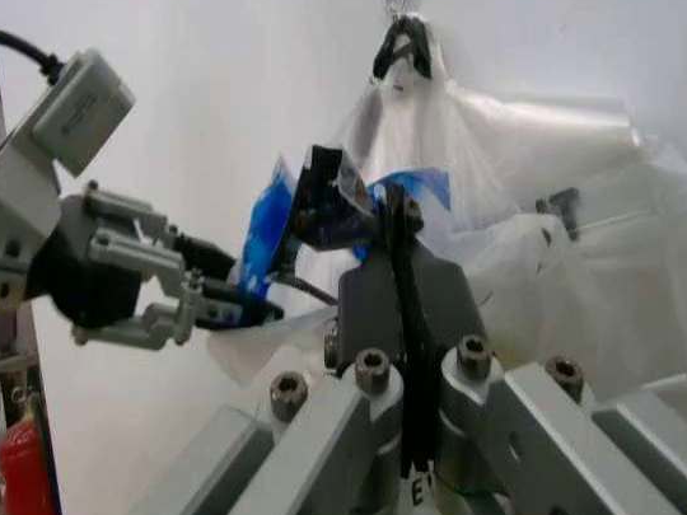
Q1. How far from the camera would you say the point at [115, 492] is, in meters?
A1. Approximately 0.65 m.

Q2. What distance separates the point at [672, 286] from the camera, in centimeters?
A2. I'd say 28 cm.

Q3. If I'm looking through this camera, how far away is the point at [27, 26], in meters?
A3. Roughly 0.72 m.

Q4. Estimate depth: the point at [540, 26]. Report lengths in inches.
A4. Approximately 13 in.

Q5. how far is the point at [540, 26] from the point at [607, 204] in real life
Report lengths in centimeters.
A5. About 12 cm apart.

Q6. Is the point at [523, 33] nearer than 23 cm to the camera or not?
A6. no

